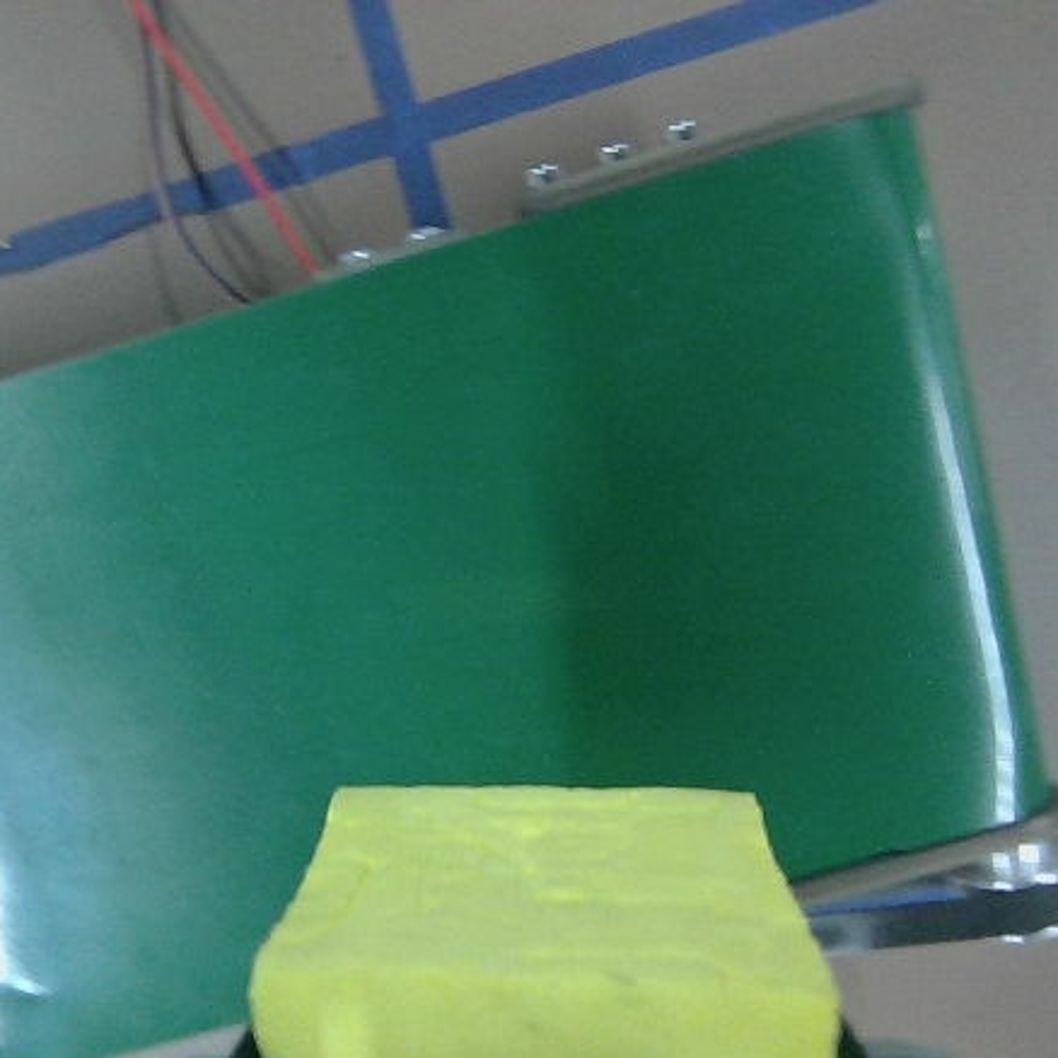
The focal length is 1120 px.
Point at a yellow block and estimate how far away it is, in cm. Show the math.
Position in the image: (501, 972)
Edge pixels: (254, 973), (827, 973)
Size in pixels = 827 - 254 = 573 px
Actual size ≈ 6.1 cm
Depth = focal length × actual size / size in pixels = 1120 × 6.1 / 573 = 11.9 cm
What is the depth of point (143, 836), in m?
0.24
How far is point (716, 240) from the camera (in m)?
0.22
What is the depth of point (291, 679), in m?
0.24
